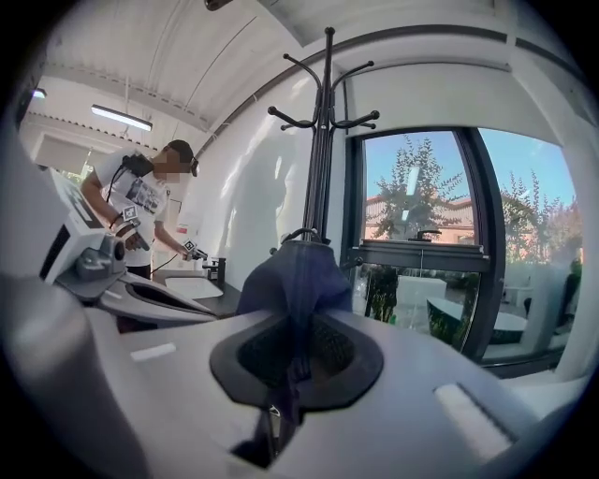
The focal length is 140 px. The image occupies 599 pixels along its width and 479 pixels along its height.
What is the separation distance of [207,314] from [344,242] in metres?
0.66

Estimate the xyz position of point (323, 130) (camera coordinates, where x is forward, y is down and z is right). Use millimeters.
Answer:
(267, -234, 49)

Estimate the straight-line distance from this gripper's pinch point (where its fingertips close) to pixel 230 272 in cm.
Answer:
87.8

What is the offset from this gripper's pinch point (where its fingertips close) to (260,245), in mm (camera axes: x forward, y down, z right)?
(601, -7, -201)

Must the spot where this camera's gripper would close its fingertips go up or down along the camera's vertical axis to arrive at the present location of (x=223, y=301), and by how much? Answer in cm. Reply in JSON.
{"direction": "down", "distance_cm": 26.0}

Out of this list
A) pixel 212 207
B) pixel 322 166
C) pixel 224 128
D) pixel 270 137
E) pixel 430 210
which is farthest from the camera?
pixel 224 128

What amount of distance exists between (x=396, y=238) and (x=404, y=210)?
143 mm

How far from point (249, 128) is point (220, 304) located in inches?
55.44

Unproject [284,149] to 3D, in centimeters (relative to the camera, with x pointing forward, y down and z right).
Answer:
(72.6, -49.7, -9.8)

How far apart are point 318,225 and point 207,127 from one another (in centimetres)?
264.6

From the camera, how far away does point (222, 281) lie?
837 mm

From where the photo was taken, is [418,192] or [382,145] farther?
[382,145]

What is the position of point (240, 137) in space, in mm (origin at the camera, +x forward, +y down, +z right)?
(1147, -971, -596)

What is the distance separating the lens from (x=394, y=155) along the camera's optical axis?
636 millimetres

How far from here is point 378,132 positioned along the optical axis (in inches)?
25.27

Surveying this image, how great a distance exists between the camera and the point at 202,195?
146.9 centimetres

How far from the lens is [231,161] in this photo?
1.13 meters

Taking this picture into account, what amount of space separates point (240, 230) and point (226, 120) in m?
1.76

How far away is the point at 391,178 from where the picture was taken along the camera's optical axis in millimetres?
645

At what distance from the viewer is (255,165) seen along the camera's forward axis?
86.4 cm

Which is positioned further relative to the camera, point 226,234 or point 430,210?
point 226,234

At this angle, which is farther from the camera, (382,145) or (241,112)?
(241,112)

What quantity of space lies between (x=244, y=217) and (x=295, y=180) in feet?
1.32

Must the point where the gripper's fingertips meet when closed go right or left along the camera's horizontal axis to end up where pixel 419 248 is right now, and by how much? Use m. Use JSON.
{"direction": "right", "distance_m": 0.526}

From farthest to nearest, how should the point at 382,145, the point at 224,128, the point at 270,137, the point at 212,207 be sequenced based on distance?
the point at 224,128, the point at 212,207, the point at 270,137, the point at 382,145

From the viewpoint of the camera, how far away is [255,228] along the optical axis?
754 mm

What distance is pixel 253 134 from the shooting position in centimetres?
99.7
